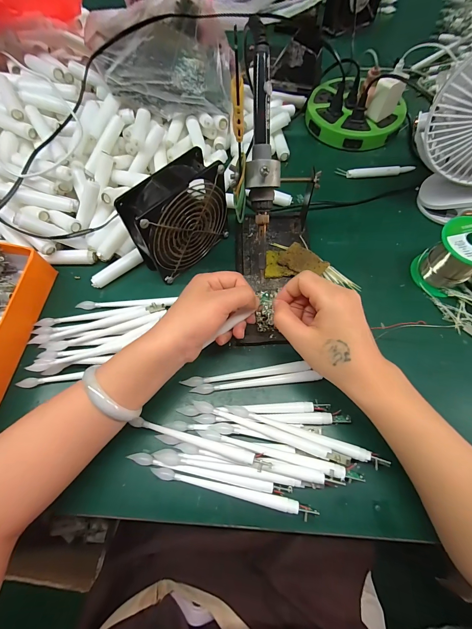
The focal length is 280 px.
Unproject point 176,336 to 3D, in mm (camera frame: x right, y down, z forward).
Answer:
(-53, 19, 249)

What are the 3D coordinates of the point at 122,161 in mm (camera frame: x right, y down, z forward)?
(-170, -228, 421)

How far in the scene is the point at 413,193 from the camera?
445 millimetres

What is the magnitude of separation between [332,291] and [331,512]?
20.9 cm

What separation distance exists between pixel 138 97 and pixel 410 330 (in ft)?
1.657

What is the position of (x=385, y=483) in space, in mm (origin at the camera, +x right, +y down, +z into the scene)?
(143, 161, 268)

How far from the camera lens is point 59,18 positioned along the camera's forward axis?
1.809ft

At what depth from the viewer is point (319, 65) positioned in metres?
0.512

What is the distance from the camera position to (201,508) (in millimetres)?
272

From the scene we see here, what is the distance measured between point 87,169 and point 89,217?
83mm

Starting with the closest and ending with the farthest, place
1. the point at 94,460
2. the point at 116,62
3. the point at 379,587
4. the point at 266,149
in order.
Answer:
the point at 266,149
the point at 94,460
the point at 116,62
the point at 379,587

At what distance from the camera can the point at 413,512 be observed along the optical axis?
257 mm

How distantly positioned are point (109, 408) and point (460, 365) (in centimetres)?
38.4

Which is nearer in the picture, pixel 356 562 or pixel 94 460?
pixel 94 460

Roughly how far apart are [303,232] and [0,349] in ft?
1.299

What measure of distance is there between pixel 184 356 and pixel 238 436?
107 mm

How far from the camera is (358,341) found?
0.795ft

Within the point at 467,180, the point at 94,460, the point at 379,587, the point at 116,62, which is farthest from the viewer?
the point at 379,587

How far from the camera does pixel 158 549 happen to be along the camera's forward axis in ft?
1.311

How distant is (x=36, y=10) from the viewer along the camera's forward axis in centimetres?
50.5

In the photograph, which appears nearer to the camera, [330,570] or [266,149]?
[266,149]

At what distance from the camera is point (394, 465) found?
26.4cm

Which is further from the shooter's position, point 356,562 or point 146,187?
point 356,562
